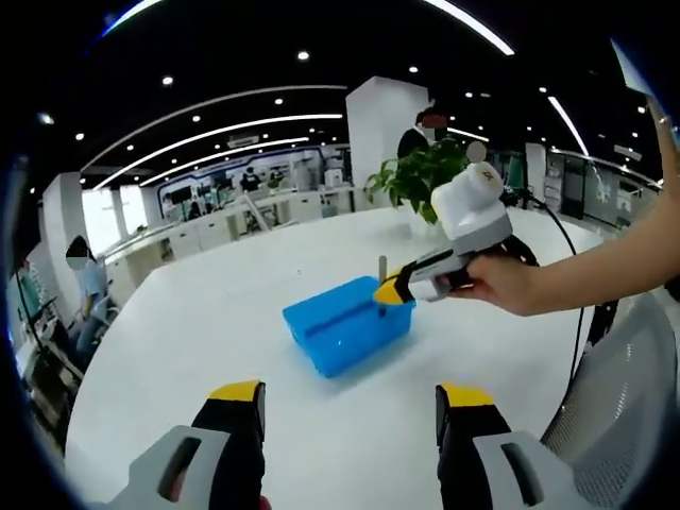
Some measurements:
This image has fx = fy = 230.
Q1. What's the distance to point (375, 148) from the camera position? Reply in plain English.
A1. 108.0 in.

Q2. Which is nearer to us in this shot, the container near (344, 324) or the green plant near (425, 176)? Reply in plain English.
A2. The nearer one is the container.

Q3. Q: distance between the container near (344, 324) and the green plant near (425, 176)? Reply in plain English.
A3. About 18.5 in apart.

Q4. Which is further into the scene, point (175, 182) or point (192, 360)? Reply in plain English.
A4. Point (175, 182) sits farther back.

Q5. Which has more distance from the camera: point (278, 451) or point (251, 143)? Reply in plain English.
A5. Point (251, 143), by depth.

